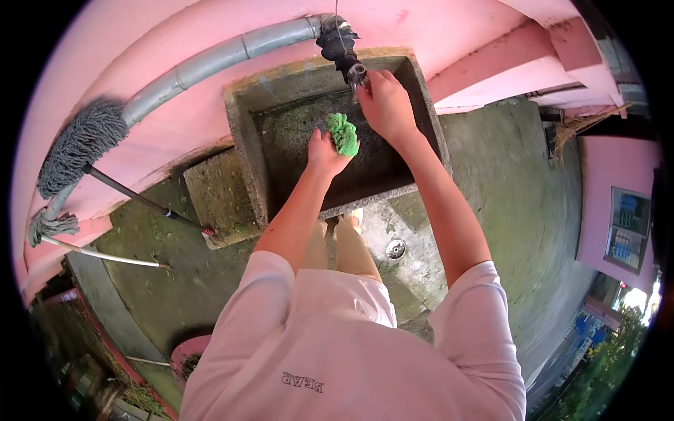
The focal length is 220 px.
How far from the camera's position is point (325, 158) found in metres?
0.416

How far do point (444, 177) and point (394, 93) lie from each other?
13.1 cm

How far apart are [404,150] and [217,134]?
36.73 inches

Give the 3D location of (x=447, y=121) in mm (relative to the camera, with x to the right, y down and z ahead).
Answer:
(779, -686, 1312)

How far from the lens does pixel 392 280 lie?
1.592 meters

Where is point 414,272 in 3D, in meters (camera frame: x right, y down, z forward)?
(0.577, 0.431, 1.550)

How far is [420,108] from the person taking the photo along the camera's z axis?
1.982 feet

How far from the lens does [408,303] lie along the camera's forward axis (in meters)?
1.673

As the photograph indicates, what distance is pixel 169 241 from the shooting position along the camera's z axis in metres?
1.224

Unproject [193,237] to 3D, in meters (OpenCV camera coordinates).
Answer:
(-1.020, 0.148, 1.258)

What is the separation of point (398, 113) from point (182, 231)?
60.93 inches

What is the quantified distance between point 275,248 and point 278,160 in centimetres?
52.3

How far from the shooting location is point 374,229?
1425 mm

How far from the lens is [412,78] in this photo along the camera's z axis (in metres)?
0.553

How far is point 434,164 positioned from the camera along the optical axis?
0.851 feet

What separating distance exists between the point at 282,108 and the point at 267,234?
1.959 ft

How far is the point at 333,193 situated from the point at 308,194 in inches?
12.39

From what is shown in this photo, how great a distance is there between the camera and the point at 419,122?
64.2cm
